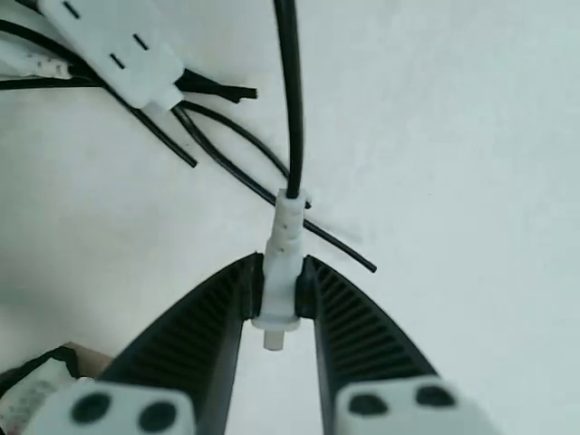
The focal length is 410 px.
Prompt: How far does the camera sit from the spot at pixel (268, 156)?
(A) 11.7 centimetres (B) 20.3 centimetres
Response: (B)

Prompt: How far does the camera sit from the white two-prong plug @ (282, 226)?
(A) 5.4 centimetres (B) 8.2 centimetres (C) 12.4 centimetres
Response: (C)

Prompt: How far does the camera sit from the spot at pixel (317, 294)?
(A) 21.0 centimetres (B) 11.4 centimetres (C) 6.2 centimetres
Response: (B)

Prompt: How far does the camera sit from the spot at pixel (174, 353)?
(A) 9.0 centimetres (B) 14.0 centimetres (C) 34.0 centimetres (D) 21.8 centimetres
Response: (A)

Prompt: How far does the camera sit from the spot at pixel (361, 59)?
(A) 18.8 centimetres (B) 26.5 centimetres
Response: (A)

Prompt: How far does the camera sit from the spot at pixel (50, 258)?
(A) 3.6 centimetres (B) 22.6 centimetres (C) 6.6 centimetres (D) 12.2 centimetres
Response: (B)

